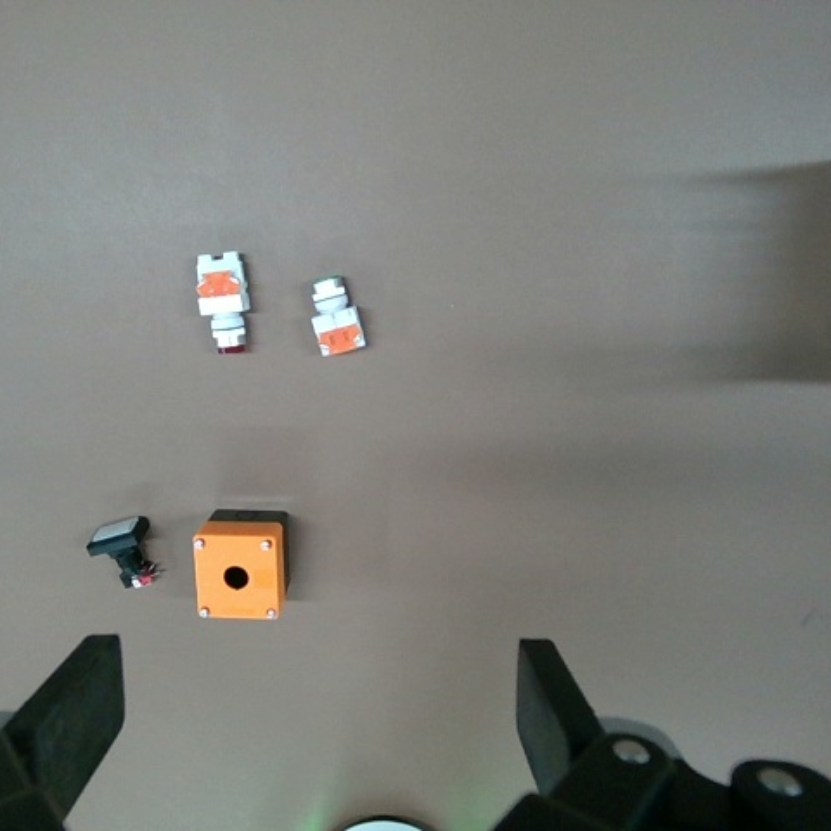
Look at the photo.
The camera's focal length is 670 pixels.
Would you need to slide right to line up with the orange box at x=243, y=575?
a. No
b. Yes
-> a
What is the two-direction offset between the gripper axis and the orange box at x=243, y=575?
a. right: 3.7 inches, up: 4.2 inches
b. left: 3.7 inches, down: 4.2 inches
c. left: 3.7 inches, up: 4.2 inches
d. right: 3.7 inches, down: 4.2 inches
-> b
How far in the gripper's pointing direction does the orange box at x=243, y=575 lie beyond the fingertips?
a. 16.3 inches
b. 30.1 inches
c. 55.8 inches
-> a
